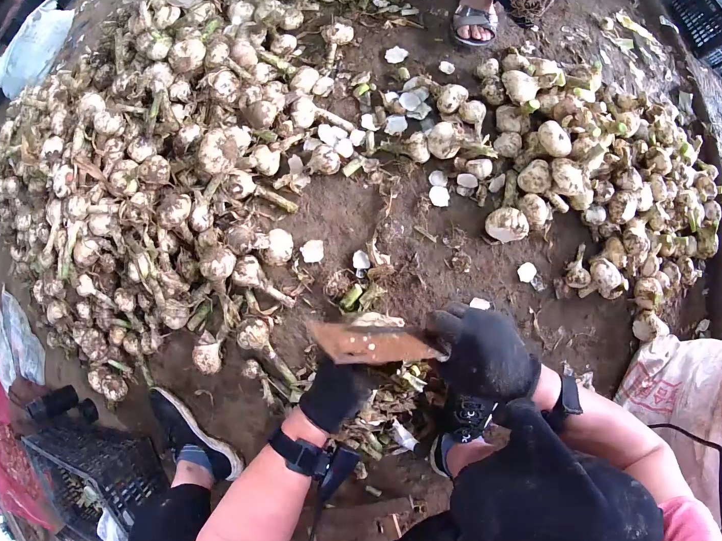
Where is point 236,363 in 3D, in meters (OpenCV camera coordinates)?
(-0.232, 0.167, 0.528)

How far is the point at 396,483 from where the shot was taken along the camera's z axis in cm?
50.1

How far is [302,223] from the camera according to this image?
1.618 feet

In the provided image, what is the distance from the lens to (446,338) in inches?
10.61

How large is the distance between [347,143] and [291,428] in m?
0.419

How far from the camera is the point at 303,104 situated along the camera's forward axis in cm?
44.5

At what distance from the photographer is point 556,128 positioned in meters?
0.353

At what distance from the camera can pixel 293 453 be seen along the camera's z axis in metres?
0.281

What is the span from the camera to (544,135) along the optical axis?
0.363 m

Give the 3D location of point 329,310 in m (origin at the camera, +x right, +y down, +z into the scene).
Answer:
(-0.050, 0.063, 0.493)

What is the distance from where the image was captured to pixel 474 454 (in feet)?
1.188

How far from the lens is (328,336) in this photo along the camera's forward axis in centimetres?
23.0

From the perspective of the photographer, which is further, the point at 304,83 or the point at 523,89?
the point at 304,83

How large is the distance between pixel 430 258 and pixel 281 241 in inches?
9.04

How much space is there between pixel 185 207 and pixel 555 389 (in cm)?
52.6

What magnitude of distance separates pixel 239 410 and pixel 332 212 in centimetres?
39.9

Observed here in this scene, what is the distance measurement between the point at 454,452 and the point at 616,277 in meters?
0.377

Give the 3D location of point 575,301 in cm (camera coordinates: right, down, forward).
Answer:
(37.7, 5.2, 45.7)

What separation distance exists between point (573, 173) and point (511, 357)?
29.4 centimetres
